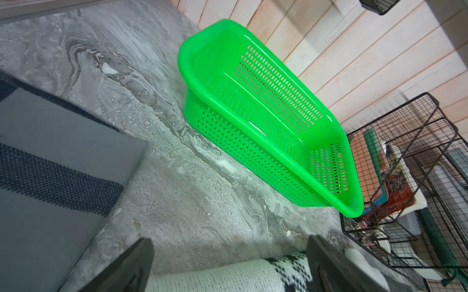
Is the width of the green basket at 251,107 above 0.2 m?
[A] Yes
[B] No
A
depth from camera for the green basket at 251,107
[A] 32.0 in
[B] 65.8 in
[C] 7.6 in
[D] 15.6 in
D
